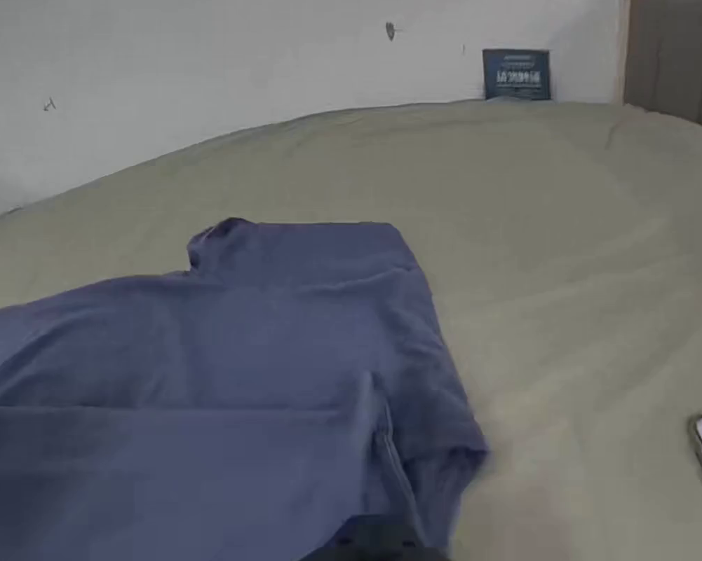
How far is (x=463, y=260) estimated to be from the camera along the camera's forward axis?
1.097 feet

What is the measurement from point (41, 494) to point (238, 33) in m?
0.995

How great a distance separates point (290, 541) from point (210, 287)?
234 mm

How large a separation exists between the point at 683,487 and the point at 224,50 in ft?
3.664

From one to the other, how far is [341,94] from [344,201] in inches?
23.95

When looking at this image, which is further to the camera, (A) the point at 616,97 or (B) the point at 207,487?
(A) the point at 616,97

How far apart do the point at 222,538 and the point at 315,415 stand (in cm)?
9.0

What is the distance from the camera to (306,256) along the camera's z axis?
0.349m

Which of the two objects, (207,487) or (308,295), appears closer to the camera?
(207,487)

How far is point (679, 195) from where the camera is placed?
363 mm

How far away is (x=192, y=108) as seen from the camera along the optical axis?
954 millimetres

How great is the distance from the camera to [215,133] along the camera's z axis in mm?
995

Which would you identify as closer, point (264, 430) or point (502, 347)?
point (264, 430)

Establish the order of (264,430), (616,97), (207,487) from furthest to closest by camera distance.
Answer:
(616,97) → (264,430) → (207,487)

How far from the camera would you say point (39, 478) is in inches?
7.64

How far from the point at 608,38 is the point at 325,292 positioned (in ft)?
3.489

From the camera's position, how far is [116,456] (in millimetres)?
208

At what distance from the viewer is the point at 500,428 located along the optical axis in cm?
20.9

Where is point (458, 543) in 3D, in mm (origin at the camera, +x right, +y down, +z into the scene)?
(52, 129, 162)

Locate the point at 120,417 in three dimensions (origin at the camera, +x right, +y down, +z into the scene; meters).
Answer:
(-0.159, 0.087, 0.233)

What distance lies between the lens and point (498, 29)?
82.4 centimetres

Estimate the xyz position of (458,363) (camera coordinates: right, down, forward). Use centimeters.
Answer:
(7.0, 5.4, 25.0)

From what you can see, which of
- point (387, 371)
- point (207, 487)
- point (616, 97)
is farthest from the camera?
point (616, 97)
